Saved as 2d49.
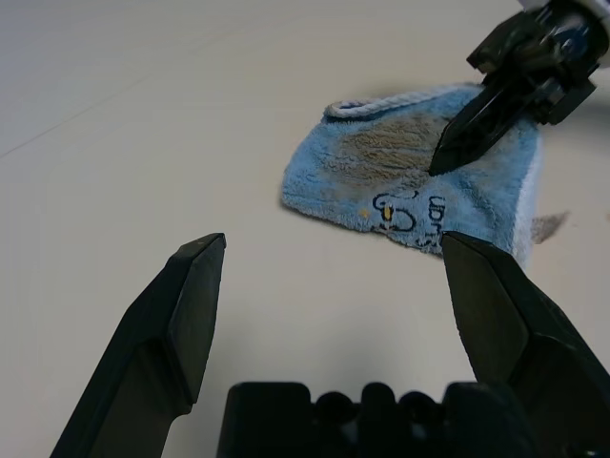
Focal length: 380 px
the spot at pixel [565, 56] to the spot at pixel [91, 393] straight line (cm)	33
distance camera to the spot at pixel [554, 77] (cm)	27
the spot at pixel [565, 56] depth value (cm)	26
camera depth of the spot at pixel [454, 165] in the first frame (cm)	29
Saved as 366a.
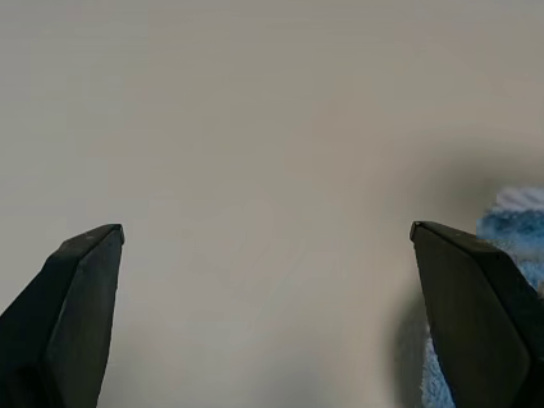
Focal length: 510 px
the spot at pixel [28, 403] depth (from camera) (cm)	7
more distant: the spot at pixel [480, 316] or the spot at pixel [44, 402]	spot at pixel [480, 316]
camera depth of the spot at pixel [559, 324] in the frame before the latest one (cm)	8
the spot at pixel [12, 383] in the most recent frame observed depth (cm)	7
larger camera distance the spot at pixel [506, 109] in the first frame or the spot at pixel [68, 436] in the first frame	spot at pixel [506, 109] in the first frame
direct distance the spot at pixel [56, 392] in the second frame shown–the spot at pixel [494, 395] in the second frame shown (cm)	7
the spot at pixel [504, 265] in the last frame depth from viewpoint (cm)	10
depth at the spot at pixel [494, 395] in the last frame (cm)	9
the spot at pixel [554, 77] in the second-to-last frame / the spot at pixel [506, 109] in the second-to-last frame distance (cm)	4
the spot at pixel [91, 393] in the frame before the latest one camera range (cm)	7
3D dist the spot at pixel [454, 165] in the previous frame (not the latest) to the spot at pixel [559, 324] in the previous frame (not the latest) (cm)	23
